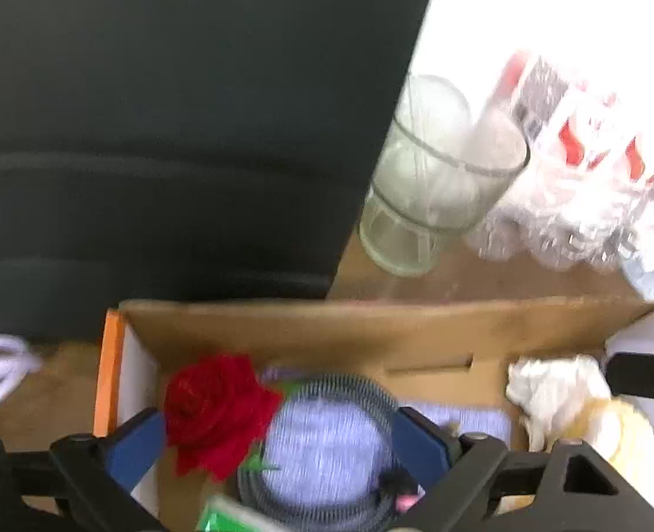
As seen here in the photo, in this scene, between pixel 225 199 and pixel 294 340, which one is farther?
pixel 294 340

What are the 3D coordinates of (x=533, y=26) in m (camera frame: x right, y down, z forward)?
(0.123, -0.141, 0.206)

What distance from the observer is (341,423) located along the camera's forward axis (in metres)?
0.21

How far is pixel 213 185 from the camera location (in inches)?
5.80

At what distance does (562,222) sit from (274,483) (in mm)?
246

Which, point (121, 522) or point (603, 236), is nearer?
point (121, 522)

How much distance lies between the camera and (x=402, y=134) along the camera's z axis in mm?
209

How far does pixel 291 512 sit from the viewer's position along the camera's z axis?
184 mm

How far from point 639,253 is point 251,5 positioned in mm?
404

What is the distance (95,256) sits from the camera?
0.560ft

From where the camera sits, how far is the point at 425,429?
0.370ft

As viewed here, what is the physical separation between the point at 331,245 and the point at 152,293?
8.8 centimetres

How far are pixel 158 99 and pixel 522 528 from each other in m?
0.14

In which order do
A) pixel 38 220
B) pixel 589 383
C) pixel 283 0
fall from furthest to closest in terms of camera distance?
pixel 589 383 > pixel 38 220 > pixel 283 0

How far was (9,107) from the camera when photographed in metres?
0.11

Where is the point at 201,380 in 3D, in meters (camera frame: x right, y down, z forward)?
(-0.055, 0.050, 0.180)

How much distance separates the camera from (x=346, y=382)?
21.5 centimetres

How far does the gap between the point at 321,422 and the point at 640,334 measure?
236mm

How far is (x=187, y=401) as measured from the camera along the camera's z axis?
17.7 cm

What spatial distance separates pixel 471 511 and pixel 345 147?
11.0cm

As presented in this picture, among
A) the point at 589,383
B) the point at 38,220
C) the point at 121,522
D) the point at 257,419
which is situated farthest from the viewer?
the point at 589,383

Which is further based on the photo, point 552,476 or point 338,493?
point 338,493

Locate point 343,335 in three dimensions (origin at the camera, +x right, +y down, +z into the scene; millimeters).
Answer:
(8, 33, 203)
